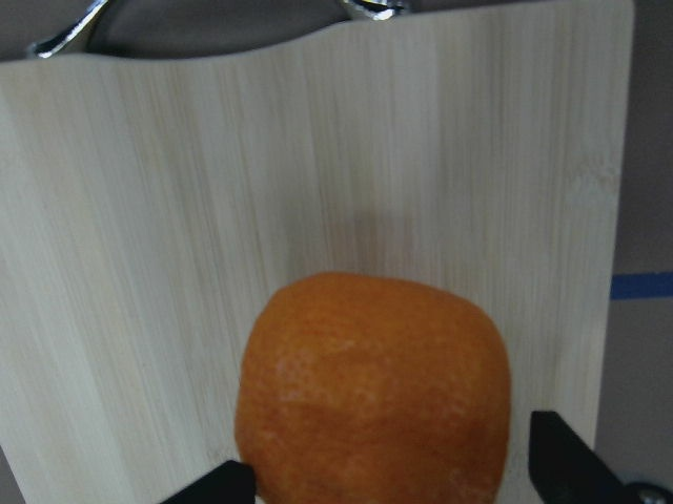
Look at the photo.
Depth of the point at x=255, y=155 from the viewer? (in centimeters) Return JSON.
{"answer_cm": 15.8}
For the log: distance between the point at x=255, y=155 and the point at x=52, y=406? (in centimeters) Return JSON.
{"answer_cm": 13.9}
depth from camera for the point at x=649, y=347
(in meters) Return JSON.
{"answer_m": 0.180}
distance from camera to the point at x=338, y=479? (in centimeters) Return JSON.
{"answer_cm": 11.6}
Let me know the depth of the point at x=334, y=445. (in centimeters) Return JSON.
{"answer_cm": 11.8}
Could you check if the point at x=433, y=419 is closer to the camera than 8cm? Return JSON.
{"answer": false}
